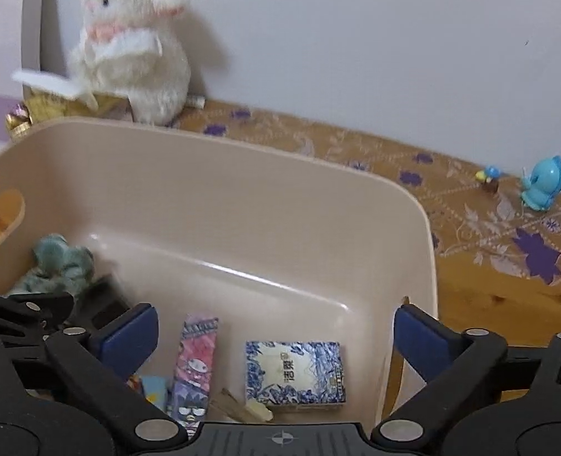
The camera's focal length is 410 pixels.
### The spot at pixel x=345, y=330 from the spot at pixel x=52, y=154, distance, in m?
0.269 m

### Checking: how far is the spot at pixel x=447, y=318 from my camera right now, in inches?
12.7 in

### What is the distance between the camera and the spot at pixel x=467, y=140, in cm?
49.5 cm

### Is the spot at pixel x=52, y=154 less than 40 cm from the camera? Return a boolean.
True

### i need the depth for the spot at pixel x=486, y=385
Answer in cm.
7.4 cm

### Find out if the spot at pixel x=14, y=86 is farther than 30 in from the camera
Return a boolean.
False

